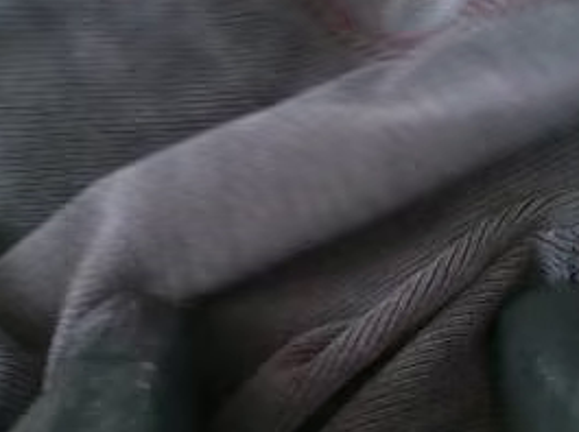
Query: How far is it from the point at x=317, y=18 over to the point at x=322, y=409, in mm? Spell it out.
Result: Fifty millimetres
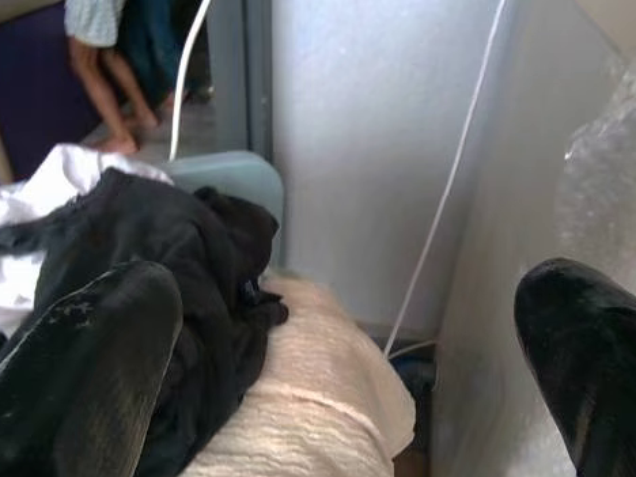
Query: How far is it from the point at x=142, y=324 over to the point at x=302, y=324, in mm? Spell it out.
Result: Three hundred seven millimetres
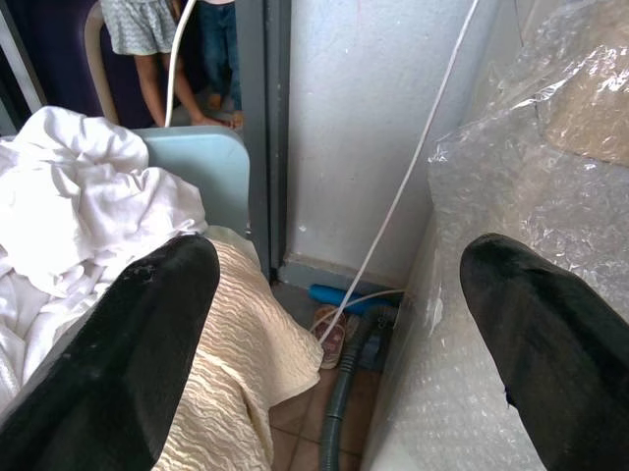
Query: How far is it from the point at x=488, y=295 over to the point at x=600, y=85, in mm? Spell it out.
Result: Ninety-eight millimetres
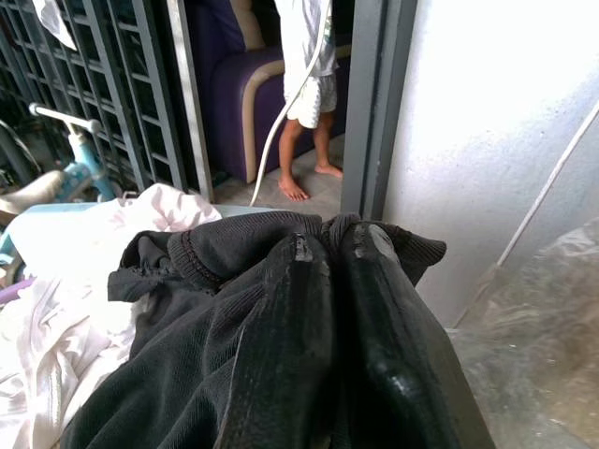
Query: How far is it from the point at x=83, y=163 over to the point at x=287, y=65, in mm? Spell it out.
Result: Seven hundred fifty-six millimetres
